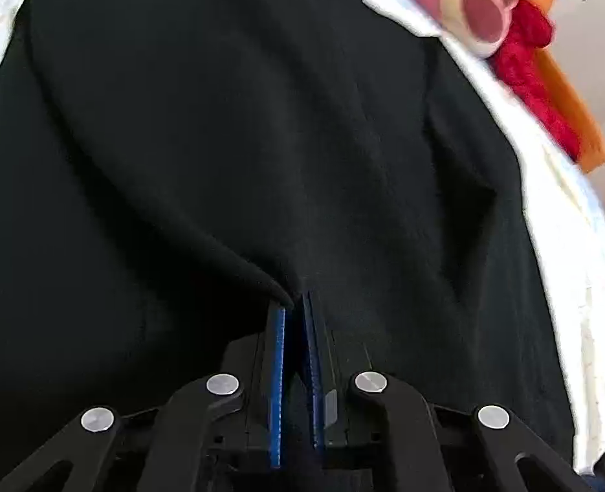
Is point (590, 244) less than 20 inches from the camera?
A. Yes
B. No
B.
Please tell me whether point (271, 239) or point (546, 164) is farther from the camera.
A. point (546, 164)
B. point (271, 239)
A.
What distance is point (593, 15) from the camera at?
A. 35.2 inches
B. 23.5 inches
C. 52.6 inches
C.
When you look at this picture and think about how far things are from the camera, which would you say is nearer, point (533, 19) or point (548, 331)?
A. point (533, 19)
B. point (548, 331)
B.
